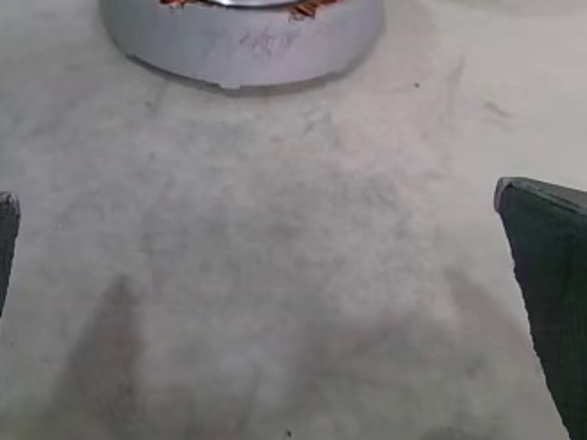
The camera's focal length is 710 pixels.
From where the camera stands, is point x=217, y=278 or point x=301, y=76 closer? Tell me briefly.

Point x=217, y=278 is nearer the lens.

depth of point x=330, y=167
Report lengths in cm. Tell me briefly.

Depth: 18.6 cm.

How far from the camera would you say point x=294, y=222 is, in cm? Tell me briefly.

17.1 cm.

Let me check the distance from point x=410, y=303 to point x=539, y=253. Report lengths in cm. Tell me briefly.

Somewhere around 6.6 cm.

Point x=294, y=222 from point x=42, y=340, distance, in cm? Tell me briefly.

Best guess: 6.4 cm.

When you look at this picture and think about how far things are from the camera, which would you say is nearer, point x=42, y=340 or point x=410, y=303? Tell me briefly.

Closer: point x=42, y=340

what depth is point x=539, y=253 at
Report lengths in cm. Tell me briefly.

Around 9.7 cm.

